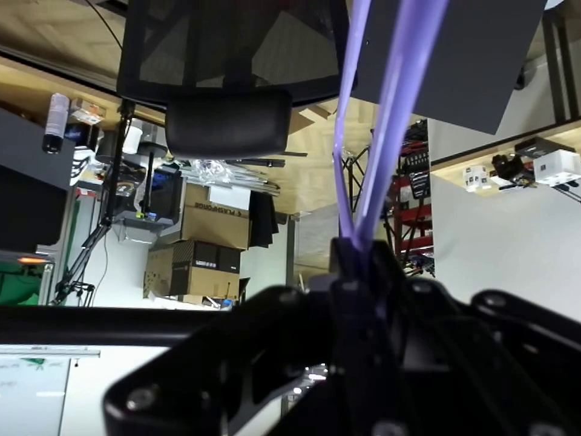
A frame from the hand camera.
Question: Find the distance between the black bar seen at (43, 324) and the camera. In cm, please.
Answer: ~23 cm

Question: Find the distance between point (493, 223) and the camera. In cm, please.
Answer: ~225 cm

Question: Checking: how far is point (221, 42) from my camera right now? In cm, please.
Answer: ~98 cm

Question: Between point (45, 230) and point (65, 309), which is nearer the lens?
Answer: Point (65, 309)

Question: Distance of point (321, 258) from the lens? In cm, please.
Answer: ~487 cm

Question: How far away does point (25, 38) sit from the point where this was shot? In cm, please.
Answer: ~226 cm

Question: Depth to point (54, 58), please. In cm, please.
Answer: ~243 cm

